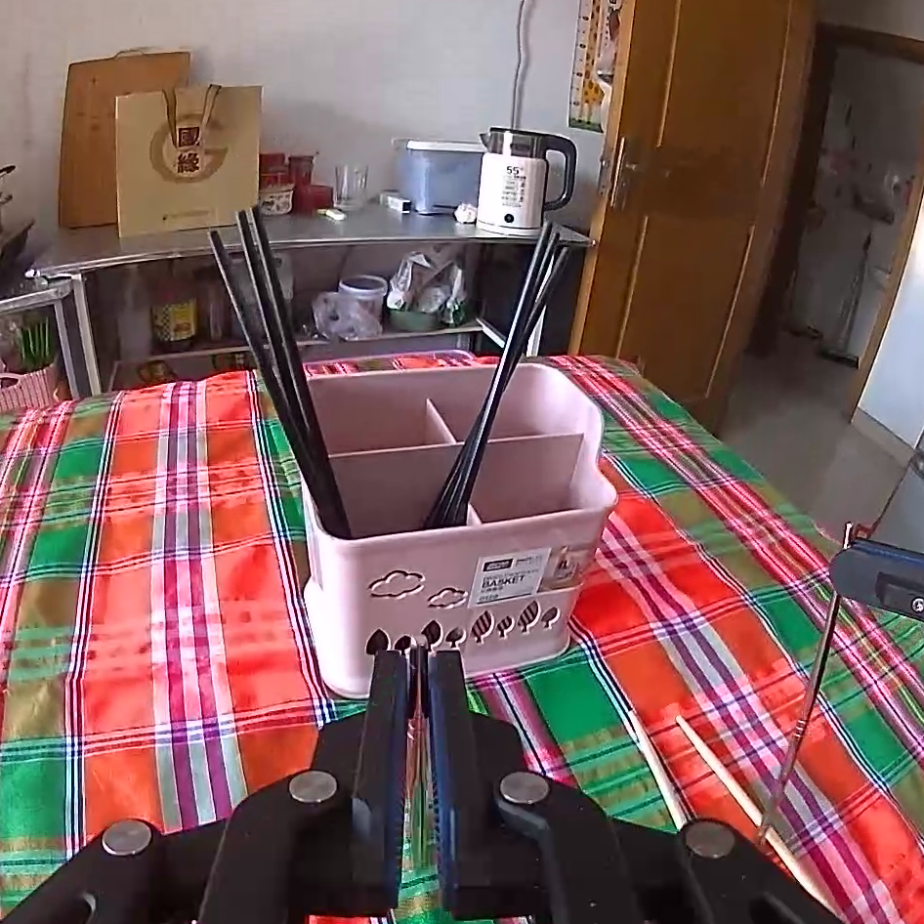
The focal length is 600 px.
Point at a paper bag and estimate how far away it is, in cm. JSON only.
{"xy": [187, 148], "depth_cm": 101.4}
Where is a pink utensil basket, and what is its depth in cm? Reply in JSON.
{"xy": [490, 589], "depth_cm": 29.5}
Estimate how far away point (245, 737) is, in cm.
28.2
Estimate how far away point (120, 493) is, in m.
0.432
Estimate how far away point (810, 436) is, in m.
2.229
